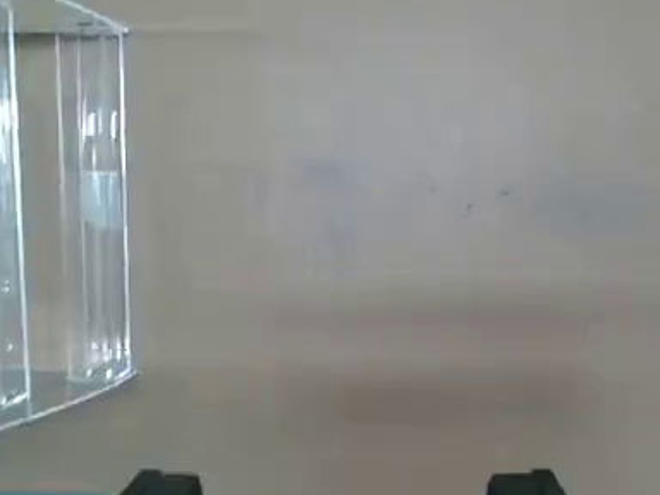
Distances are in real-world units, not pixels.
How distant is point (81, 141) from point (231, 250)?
0.166 meters

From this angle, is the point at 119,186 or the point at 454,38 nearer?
the point at 454,38

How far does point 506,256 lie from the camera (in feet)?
1.928

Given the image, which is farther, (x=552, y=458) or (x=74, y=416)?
(x=74, y=416)

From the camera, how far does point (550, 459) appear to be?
0.596 meters

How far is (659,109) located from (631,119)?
2.5cm

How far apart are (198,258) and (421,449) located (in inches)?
10.71

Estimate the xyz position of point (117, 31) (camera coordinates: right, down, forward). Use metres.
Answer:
(-0.187, -0.191, 0.614)

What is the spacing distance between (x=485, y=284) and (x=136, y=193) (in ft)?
1.074

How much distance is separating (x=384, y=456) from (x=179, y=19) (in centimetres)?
43.7

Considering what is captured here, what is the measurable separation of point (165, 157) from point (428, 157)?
0.237m

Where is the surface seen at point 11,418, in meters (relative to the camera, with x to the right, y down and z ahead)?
(-0.250, 0.135, 0.539)

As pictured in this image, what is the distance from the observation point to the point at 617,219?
57.4 centimetres

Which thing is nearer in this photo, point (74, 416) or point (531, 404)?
point (531, 404)

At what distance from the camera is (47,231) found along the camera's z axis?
2.088 feet

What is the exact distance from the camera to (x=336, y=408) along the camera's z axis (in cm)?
61.7

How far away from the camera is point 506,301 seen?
23.26 inches

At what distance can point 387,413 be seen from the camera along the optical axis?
61.1cm

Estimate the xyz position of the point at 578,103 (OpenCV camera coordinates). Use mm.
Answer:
(218, -126, 571)

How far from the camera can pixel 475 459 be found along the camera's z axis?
605mm

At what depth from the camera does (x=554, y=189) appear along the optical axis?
57.9 cm
